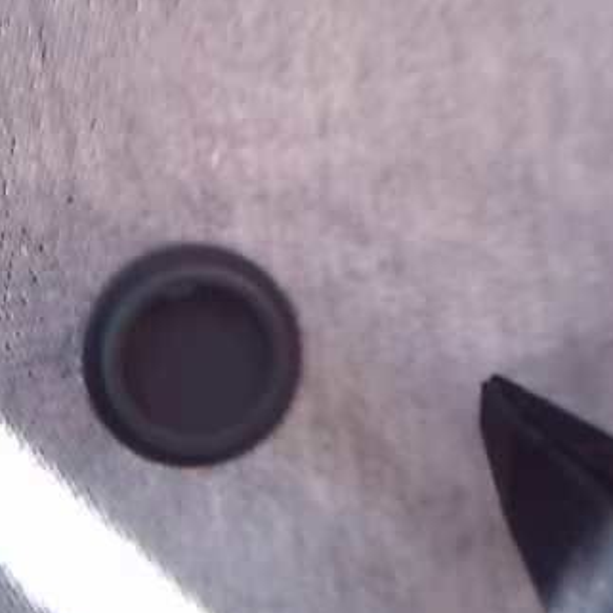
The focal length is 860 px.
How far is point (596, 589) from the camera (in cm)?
10.0
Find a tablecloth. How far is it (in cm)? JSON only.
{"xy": [335, 41], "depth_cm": 17.9}
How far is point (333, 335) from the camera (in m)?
0.181
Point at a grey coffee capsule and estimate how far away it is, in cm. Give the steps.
Location: (193, 356)
Edge pixels: (84, 334), (300, 377)
Size in the image = sqrt((300 - 84)**2 + (377 - 334)**2) = 220 px
Physical size ~ 3.6 cm
Depth = focal length * physical size / size in the image = 860 * 3.6 / 220 = 14.1 cm
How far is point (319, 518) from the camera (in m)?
0.183
